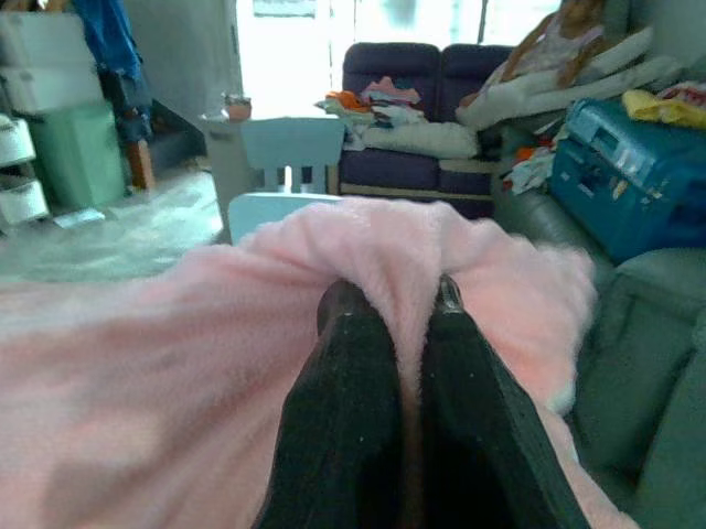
> Say the depth of pixel <127, 337>.
about 11.5 centimeters
> What's the distance from my viewpoint to pixel <479, 279>?
about 11.7 centimeters
> Compared with pixel <434, 378>, is pixel <482, 263> farther from the camera? Yes or no?
yes
> What distance is pixel <68, 323> from the camera at?
about 12.4 centimeters
> If I'm looking through this camera, how far away is pixel <451, 362>?
about 6.5 centimeters
> Depth of pixel <607, 247> from the viewer?
about 106.4 centimeters
> Distance, pixel <451, 362> to pixel <482, 263>?
about 5.9 centimeters
